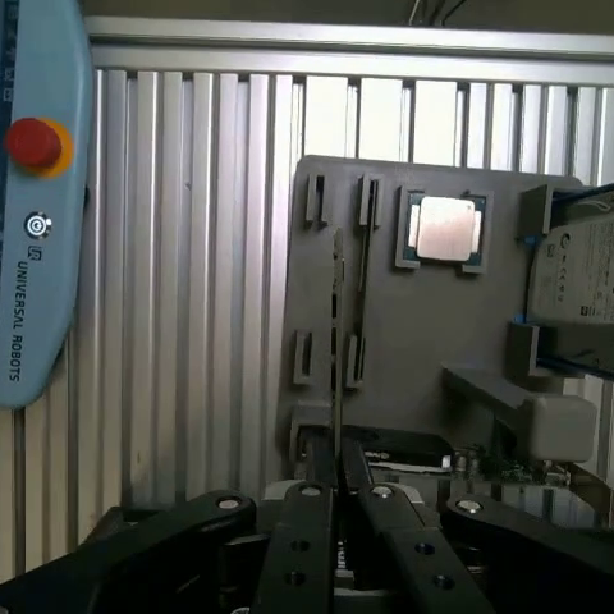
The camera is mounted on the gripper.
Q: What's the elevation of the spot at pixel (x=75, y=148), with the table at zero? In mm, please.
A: 41 millimetres
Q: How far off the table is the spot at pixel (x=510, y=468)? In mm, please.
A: 73 millimetres
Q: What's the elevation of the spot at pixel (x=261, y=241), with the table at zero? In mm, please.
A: 0 millimetres
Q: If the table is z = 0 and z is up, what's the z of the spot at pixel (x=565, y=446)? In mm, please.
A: 147 millimetres
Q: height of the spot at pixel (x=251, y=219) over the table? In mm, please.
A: 0 millimetres
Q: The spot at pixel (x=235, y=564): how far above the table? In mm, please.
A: 273 millimetres
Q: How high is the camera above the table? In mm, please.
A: 369 millimetres
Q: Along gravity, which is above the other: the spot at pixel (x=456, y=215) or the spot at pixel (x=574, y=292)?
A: the spot at pixel (x=574, y=292)
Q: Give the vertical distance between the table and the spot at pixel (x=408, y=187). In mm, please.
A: 21 millimetres
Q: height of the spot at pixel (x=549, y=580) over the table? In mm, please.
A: 284 millimetres
